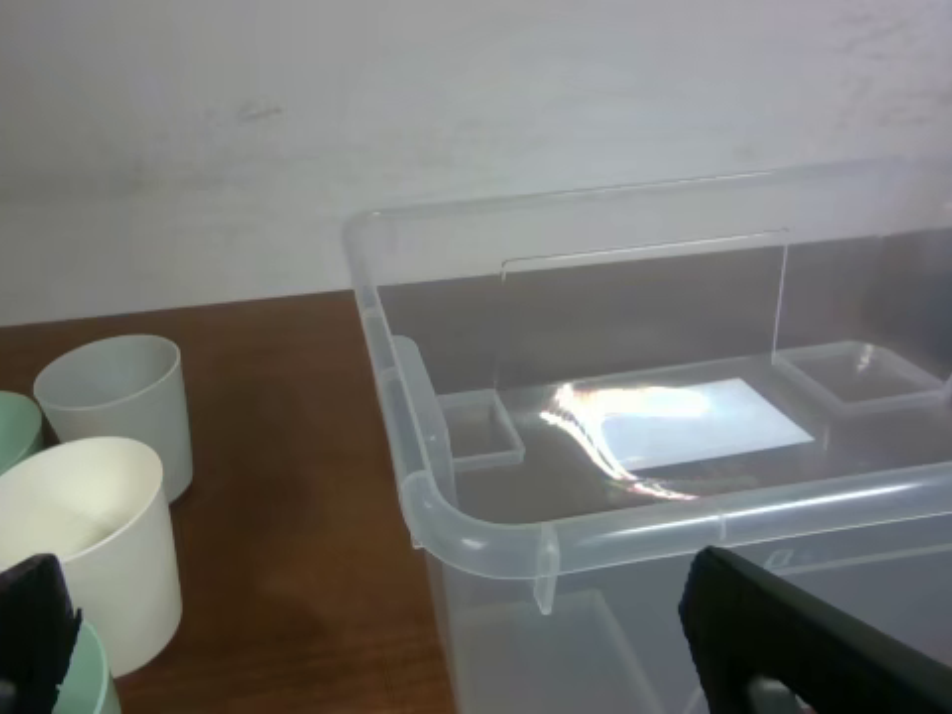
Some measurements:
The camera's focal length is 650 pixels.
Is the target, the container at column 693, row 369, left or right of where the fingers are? Right
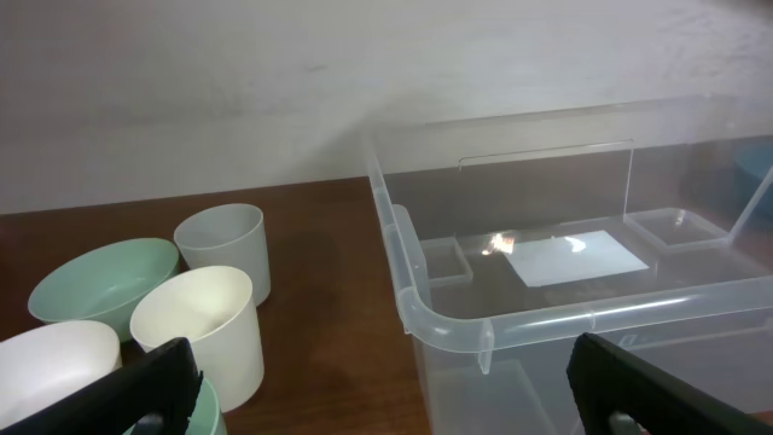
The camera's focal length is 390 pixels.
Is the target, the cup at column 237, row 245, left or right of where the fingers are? Left
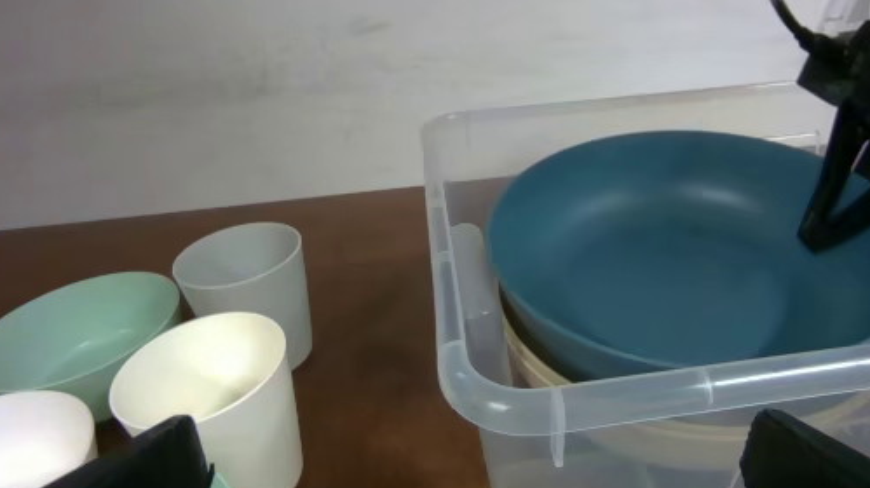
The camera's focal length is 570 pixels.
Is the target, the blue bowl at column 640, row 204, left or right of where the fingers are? Right
